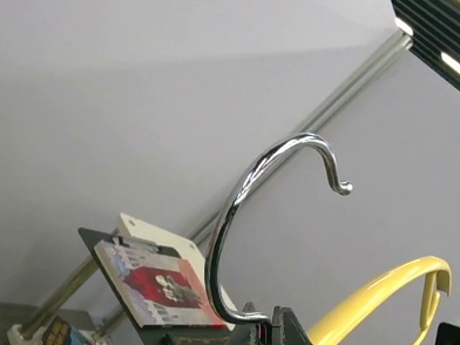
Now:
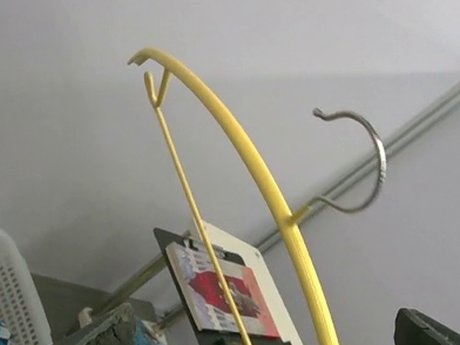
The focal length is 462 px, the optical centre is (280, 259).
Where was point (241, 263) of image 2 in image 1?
[176, 256]
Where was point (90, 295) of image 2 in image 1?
[17, 311]
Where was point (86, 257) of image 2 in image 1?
[7, 271]
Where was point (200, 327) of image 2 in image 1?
[141, 325]
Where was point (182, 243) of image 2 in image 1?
[111, 241]
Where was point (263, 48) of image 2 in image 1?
[173, 31]
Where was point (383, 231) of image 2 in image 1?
[315, 209]
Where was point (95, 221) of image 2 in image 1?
[13, 230]
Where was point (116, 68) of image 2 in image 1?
[14, 60]
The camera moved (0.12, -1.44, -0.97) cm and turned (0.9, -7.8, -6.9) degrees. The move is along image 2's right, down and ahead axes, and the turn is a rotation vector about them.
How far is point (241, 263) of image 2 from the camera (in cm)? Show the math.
Same point in image 1: (176, 256)
Lens distortion: small
Corrected for the turn = (176, 256) rotated by (-0.9, 7.8, 6.9) degrees = (241, 255)
Parallax in y = 255 - 263 = -8 px, too small to triangulate
Depth by eye ~ 79.2 cm
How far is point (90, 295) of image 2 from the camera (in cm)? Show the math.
Same point in image 1: (17, 311)
Lens distortion: small
Corrected for the turn = (17, 311) rotated by (-0.9, 7.8, 6.9) degrees = (90, 288)
Parallax in y = 288 - 295 = -7 px, too small to triangulate
Depth by eye ~ 98.4 cm
